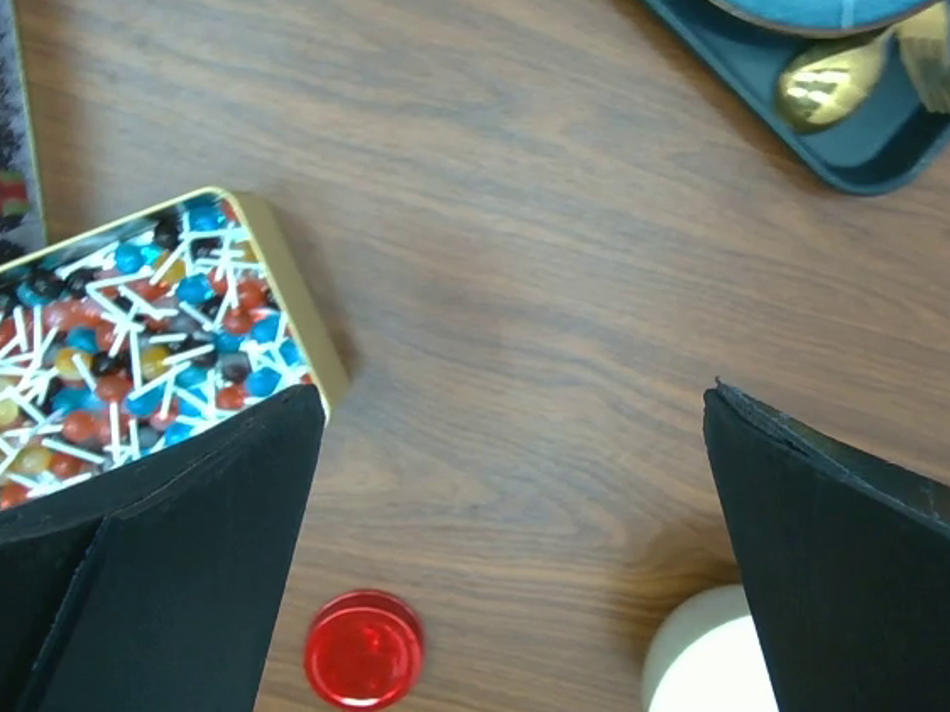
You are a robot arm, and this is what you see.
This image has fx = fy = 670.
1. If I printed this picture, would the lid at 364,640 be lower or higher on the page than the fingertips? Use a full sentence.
The lid at 364,640 is lower in the picture.
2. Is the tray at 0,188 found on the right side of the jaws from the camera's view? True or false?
False.
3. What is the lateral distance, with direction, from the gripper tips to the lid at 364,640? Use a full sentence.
Compared with the fingertips, the lid at 364,640 sits off to the side by 0.078 m to the left.
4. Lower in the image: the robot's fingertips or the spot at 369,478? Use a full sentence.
In the image, the spot at 369,478 appears lower than the robot's fingertips.
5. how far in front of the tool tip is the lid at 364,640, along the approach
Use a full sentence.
Along the tool axis, the lid at 364,640 sits beyond the tool tip by 0.010 m.
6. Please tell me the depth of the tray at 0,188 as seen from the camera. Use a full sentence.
The distance from the camera to the tray at 0,188 is 0.285 m.
